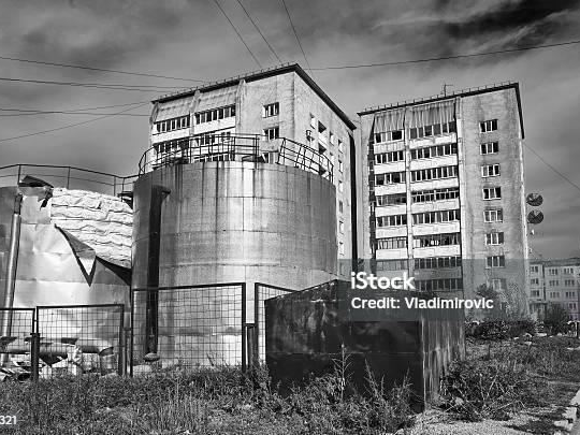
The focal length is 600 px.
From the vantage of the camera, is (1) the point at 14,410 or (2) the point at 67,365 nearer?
(1) the point at 14,410

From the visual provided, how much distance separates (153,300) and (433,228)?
176ft

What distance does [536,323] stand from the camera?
4235 cm

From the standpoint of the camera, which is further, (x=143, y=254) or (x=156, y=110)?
(x=156, y=110)

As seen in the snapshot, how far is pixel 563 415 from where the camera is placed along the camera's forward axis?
9.12 meters

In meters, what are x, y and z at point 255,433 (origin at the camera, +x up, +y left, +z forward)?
(-2.77, 0.45, 7.66)

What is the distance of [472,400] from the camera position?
924 cm

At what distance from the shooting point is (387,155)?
72098 mm

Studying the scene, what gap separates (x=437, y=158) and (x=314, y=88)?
17.2 meters

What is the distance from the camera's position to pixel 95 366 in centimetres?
1536

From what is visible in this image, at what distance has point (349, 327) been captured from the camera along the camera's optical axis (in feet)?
31.0

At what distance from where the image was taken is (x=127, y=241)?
23.0 meters

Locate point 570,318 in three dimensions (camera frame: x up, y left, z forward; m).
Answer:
(-8.09, -22.51, 48.29)

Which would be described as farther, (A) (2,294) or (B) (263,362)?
(A) (2,294)

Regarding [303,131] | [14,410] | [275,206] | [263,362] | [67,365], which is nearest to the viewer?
[14,410]

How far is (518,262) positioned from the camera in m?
63.4

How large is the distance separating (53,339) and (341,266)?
5361 cm

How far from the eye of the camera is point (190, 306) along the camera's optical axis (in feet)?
58.6

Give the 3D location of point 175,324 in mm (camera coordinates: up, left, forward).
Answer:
(-3310, 3526, 18346)

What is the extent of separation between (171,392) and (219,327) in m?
7.09

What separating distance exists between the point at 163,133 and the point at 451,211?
34022mm

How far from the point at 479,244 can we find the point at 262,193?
2030 inches

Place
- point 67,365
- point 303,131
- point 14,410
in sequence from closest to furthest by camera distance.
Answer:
point 14,410 < point 67,365 < point 303,131
